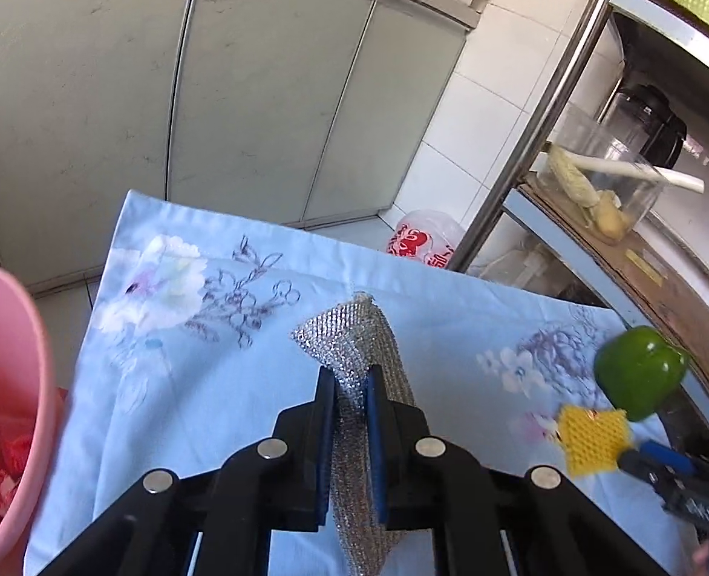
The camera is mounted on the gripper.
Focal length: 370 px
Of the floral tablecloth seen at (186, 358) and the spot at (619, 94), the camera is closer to the floral tablecloth seen at (186, 358).
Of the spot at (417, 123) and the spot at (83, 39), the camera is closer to the spot at (83, 39).
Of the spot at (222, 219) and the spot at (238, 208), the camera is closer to the spot at (222, 219).
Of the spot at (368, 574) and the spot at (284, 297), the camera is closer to the spot at (368, 574).
